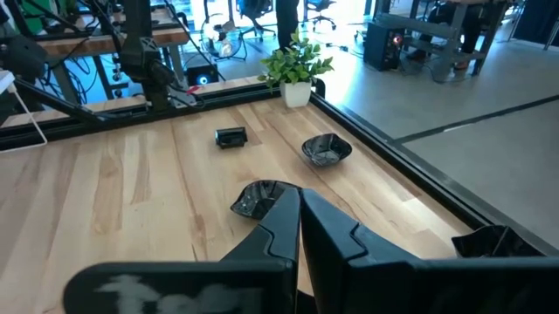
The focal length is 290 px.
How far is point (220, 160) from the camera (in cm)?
53.4
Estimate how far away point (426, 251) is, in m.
0.360
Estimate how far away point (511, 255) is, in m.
0.334
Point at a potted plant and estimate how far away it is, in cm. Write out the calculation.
Pixel: (295, 65)
Endpoints: (279, 86), (318, 45)
Apparent size = sqrt((318 - 279)^2 + (86 - 45)^2) = 57 px
Physical size ≈ 13.3 cm
Depth = focal length * physical size / apparent size = 290 * 13.3 / 57 = 67.7 cm
